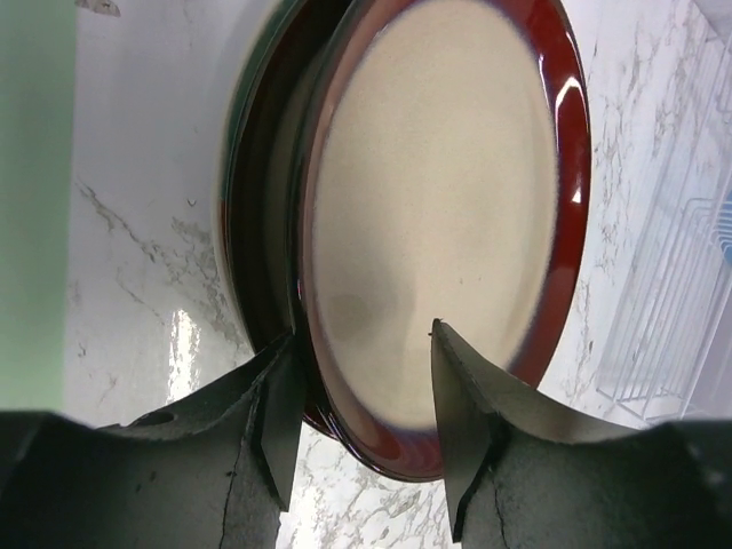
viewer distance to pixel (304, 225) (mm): 110
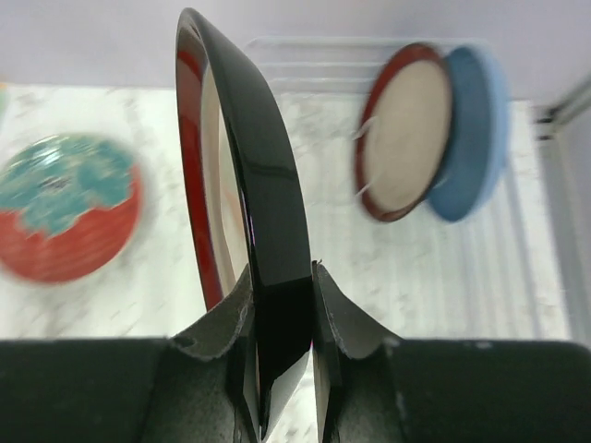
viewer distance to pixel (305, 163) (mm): 528
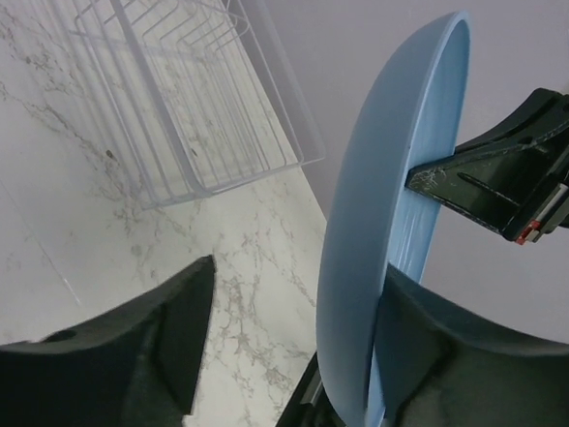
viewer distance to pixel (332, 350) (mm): 131
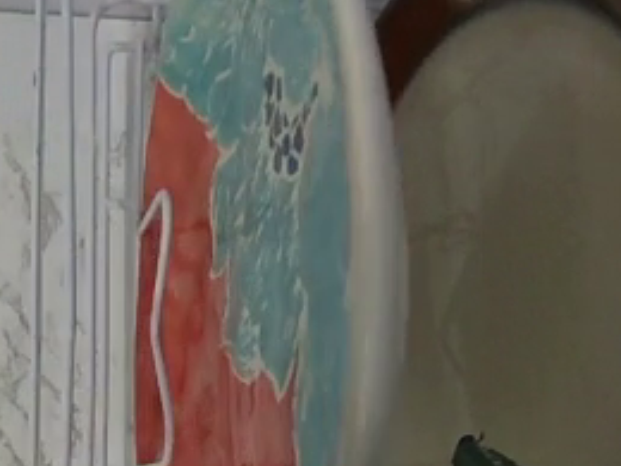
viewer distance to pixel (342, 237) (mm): 145
